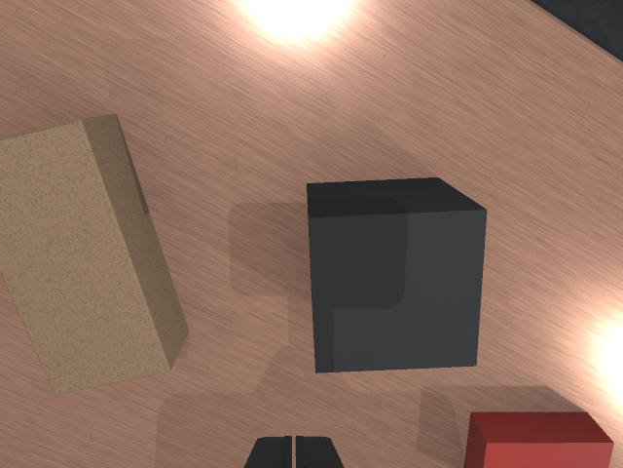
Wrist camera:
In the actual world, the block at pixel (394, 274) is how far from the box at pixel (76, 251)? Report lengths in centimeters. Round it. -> 12 cm
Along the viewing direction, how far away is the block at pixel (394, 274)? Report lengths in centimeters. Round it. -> 17 cm
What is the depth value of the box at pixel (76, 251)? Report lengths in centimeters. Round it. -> 19 cm
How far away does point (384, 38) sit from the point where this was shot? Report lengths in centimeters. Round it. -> 20 cm
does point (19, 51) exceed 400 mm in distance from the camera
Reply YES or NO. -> NO
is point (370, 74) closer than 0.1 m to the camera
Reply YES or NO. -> NO
